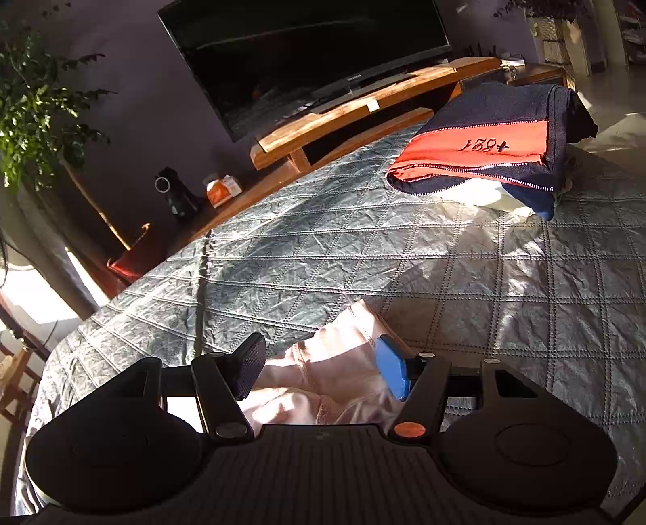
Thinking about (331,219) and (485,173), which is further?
(331,219)

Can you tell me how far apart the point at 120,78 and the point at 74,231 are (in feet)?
2.177

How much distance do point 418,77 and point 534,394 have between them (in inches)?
48.39

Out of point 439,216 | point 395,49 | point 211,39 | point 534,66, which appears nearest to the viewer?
point 439,216

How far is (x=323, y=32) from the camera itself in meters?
0.874

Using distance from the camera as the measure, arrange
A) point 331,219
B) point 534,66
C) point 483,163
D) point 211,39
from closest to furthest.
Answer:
point 483,163, point 331,219, point 211,39, point 534,66

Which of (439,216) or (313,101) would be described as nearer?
(439,216)

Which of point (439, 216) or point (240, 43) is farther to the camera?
point (240, 43)

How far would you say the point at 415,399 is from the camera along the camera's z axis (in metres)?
0.068

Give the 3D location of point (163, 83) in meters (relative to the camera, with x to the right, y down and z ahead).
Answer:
(-0.638, -0.759, 0.920)

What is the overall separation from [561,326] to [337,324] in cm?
18.4

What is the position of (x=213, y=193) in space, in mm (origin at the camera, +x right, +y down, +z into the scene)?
(-417, -302, 1088)

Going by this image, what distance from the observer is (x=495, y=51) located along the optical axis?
118.5 cm

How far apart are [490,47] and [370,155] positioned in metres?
1.537

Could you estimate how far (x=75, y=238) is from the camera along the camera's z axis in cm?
95.1

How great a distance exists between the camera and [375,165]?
1.597 feet

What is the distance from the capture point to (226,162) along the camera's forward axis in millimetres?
1223

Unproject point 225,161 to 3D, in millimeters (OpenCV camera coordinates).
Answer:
(-422, -483, 1222)

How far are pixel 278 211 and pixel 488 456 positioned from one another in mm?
496

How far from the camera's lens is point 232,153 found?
1211mm

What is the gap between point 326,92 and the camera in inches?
39.53

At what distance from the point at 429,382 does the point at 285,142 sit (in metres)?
0.966

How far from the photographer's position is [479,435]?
0.164 ft
